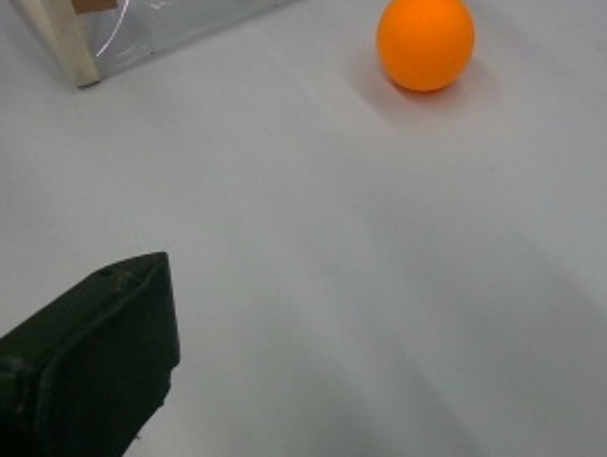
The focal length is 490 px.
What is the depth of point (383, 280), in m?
0.17
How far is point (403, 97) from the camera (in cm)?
21.0
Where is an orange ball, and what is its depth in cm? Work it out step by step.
Position in the image: (426, 28)
Opposite edges: (381, 23), (471, 53)
Size in the image = √((471 − 381)² + (53 − 23)²) = 95 px
True size ≈ 3.7 cm
Distance from the camera = focal length × true size / size in the image = 490 × 3.7 / 95 = 19.1 cm
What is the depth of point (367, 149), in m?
0.19
